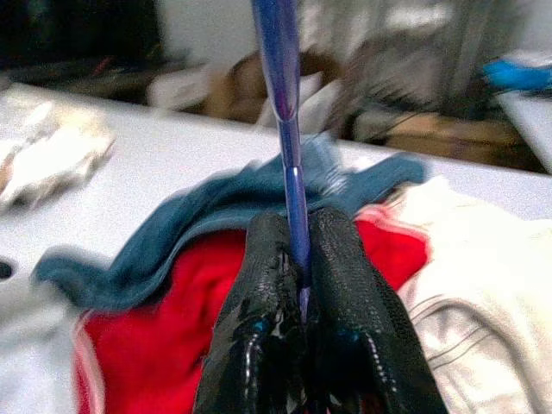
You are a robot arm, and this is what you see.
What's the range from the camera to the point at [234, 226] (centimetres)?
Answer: 26.0cm
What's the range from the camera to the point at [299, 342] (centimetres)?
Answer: 6.3cm
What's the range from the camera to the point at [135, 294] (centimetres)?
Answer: 30.2cm
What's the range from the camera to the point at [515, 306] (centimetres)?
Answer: 23.5cm
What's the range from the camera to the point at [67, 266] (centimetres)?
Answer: 31.6cm
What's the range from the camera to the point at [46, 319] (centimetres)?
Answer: 33.2cm
